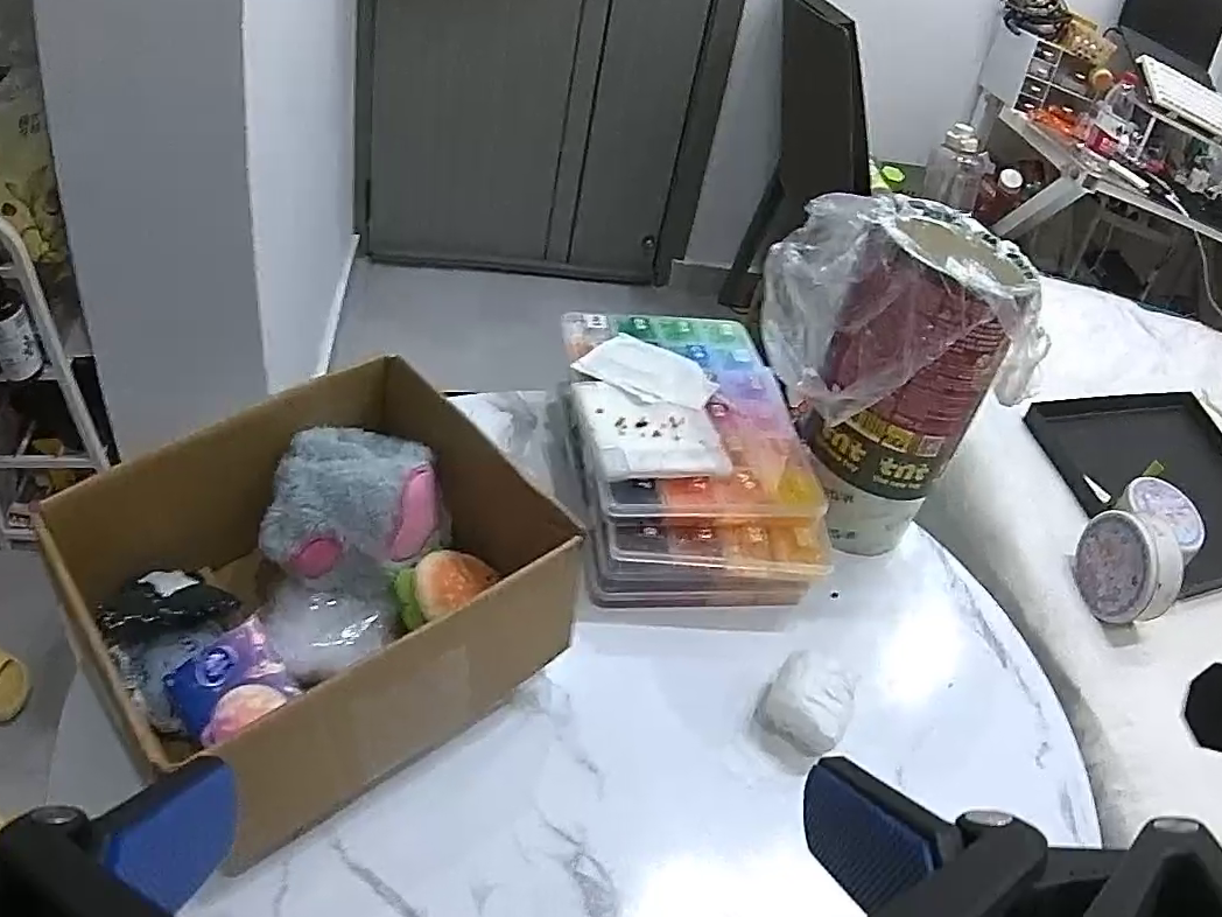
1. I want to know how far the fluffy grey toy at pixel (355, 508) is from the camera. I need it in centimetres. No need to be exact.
39 centimetres
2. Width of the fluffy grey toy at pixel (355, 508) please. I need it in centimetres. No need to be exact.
9 centimetres
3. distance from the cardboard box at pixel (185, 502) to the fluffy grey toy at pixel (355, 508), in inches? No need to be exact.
4 inches
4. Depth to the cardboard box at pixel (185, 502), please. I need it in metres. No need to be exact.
0.40 metres
